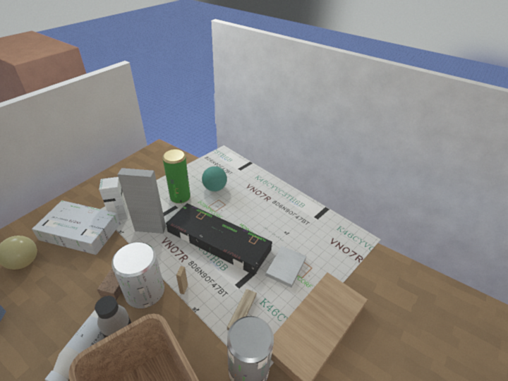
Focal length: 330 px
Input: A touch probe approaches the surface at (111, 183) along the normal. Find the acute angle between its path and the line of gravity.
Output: 0°
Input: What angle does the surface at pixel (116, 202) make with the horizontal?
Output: 90°
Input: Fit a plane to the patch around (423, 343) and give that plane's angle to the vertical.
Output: 90°
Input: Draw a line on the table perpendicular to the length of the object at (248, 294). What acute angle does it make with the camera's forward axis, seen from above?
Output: 67°
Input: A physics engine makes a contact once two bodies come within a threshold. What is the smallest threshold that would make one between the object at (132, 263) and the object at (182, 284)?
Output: 3.1cm
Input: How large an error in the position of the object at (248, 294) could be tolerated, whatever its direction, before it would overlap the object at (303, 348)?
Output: 5.3cm
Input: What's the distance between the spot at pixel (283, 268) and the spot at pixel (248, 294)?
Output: 9.5cm
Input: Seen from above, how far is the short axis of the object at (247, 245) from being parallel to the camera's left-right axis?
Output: 62°
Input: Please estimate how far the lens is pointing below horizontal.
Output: 41°
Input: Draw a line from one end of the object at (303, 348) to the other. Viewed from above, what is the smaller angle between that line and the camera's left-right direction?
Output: 48°
